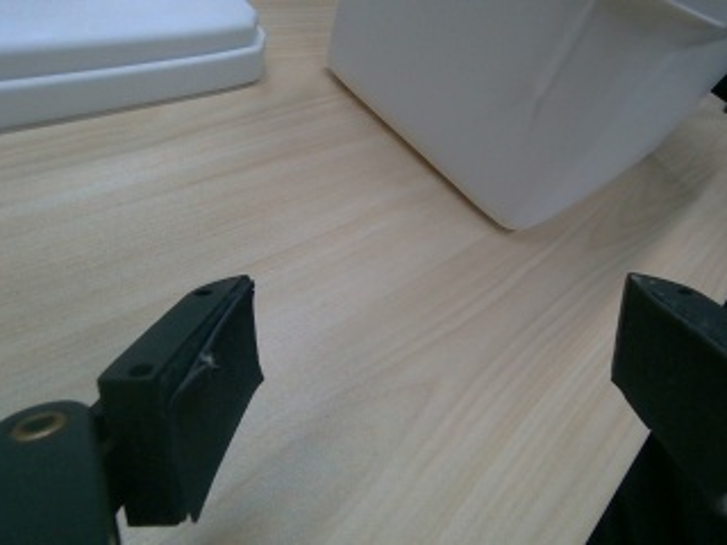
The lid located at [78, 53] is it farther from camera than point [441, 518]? Yes
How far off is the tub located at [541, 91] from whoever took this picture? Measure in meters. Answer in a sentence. The distance between the lens and the tub located at [541, 91] is 0.204 m.
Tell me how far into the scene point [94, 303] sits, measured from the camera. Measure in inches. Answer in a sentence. The z-distance from the camera to point [94, 303] is 6.9 in.
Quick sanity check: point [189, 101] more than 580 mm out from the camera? No
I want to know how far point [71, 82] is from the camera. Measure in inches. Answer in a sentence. In camera coordinates, point [71, 82] has a depth of 8.5 in.
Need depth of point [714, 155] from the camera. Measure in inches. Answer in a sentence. Measured from the camera, point [714, 155] is 16.2 in away.
